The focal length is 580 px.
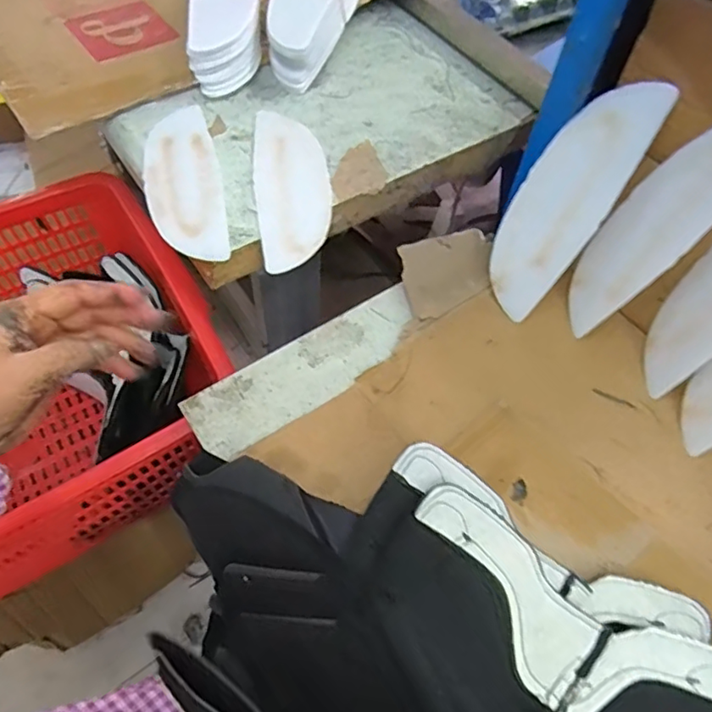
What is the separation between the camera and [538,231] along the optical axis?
1.693ft

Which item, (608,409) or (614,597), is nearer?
(614,597)

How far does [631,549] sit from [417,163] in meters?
0.406

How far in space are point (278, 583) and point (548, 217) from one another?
0.373 meters

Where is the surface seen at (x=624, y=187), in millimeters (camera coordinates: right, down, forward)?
(229, -143, 495)

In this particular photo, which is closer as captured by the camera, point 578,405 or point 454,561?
point 454,561

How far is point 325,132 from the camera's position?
61.9cm

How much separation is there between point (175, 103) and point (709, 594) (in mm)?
665

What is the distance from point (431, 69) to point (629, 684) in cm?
63.9

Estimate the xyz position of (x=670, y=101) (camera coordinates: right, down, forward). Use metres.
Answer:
(0.242, -0.196, 0.447)

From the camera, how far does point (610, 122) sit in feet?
1.518

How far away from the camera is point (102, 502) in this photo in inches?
25.30

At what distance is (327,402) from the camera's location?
1.666 ft

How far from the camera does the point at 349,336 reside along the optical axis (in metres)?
0.547

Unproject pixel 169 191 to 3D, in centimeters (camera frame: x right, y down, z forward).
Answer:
(-18.0, -15.9, 55.9)

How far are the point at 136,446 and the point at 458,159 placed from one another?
44.3cm

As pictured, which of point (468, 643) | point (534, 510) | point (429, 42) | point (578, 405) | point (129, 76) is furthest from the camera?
point (429, 42)

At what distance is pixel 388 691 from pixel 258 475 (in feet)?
0.558

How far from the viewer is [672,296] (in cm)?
50.9

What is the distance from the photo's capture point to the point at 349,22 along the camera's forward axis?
70.9cm

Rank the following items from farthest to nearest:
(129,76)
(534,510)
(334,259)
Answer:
(334,259) > (129,76) > (534,510)

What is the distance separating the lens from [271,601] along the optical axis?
405 mm

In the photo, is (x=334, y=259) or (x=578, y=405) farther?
(x=334, y=259)
